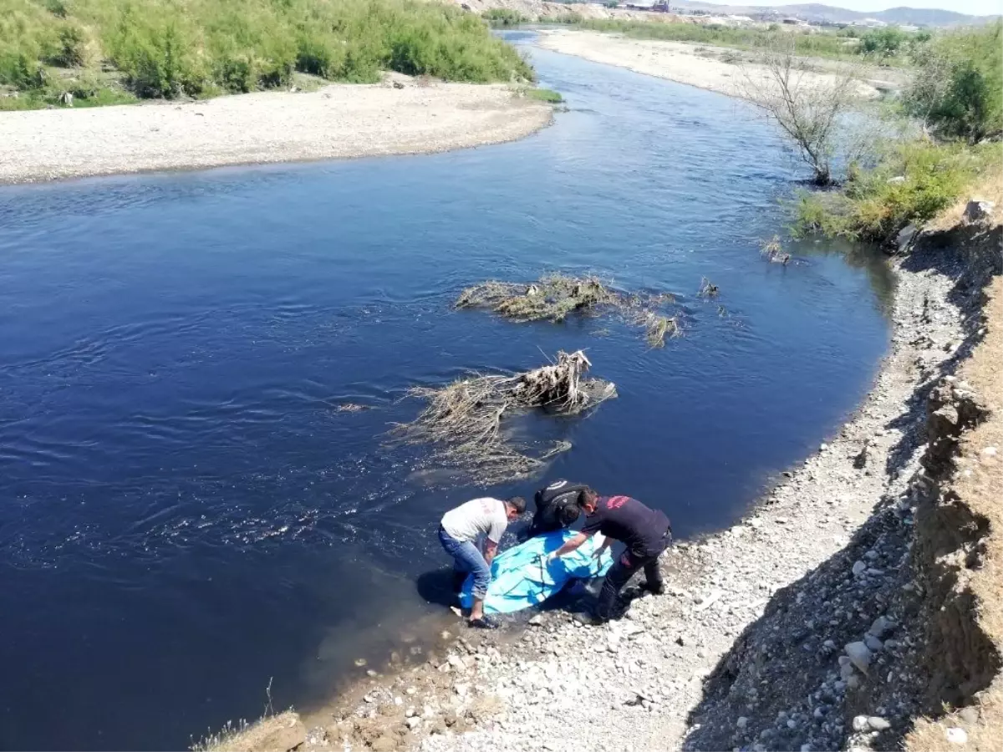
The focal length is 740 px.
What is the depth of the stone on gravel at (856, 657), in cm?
649.6
